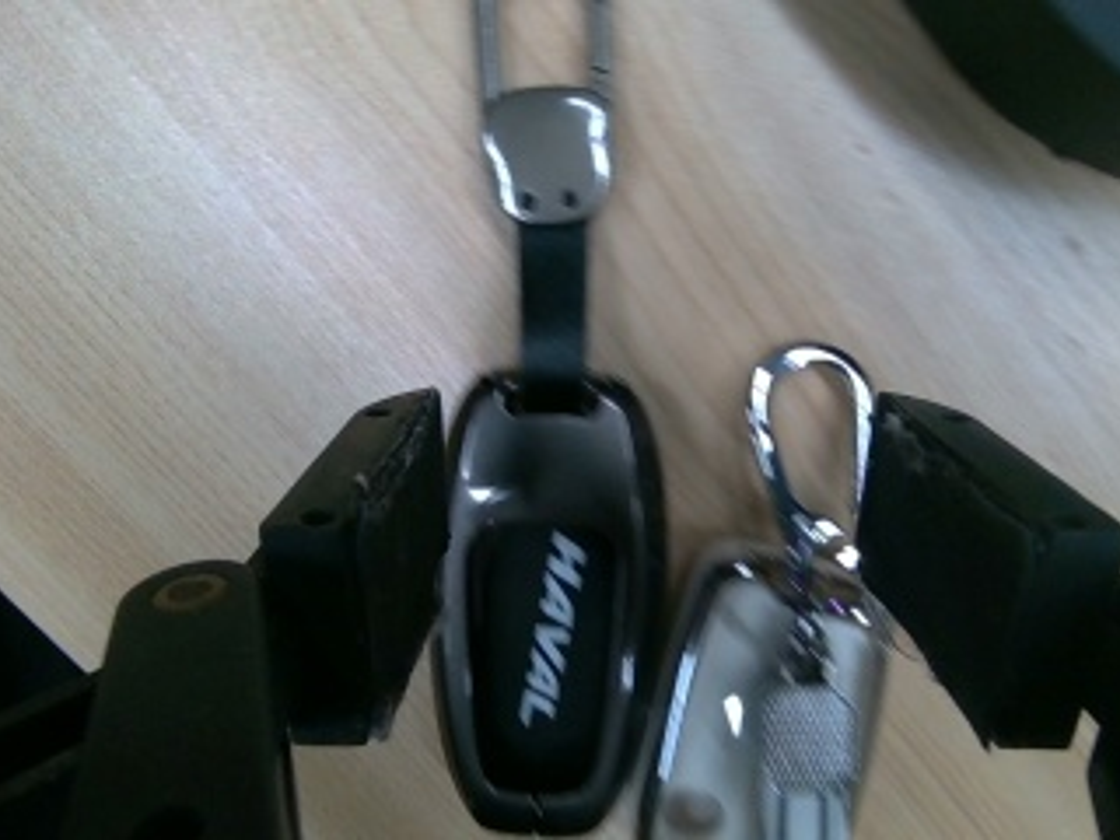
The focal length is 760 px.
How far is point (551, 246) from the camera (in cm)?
12.1
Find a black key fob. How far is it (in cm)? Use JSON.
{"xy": [554, 558], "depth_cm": 12.2}
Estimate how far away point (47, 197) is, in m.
0.131
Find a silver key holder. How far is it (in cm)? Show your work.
Pixel: (547, 124)
Edge pixels: (484, 112), (607, 112)
Apparent size = 607 - 484 = 123 px
Physical size ≈ 1.9 cm
Depth = focal length · physical size / apparent size = 760 · 1.9 / 123 = 11.7 cm
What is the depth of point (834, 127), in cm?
12.5
